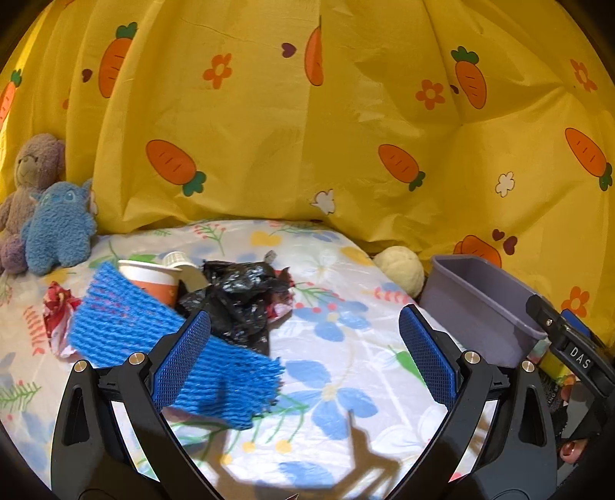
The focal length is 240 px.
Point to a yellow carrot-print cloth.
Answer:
[308,115]

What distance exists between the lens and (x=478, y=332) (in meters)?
0.233

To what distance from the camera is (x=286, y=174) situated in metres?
0.440

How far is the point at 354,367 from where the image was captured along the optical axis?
8.89 inches

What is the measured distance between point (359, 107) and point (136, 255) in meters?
0.578

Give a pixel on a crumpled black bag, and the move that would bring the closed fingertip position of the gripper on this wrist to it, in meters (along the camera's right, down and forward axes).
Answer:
(238, 296), offset (-0.065, 0.017, 0.092)

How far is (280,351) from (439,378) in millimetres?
202

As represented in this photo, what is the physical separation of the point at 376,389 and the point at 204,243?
375 mm

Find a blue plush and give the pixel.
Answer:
(58, 226)

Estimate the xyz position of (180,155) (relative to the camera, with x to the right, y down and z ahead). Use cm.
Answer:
(-27.0, -19.4, 43.2)

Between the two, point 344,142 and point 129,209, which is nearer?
point 129,209

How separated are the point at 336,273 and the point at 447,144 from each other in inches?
19.73

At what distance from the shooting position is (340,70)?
426mm

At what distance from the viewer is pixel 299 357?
0.765 feet

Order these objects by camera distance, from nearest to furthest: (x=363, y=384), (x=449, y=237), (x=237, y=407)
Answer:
1. (x=237, y=407)
2. (x=363, y=384)
3. (x=449, y=237)

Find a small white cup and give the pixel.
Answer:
[177, 259]

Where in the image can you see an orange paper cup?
[152, 278]

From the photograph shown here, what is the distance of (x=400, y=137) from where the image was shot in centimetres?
51.8

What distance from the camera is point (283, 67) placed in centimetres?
32.4

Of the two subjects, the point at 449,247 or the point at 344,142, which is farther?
the point at 449,247

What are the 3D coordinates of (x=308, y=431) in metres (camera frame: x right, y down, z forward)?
(0.004, 0.161, 0.155)

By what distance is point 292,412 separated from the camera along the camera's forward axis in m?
0.171

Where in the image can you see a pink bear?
(35, 165)
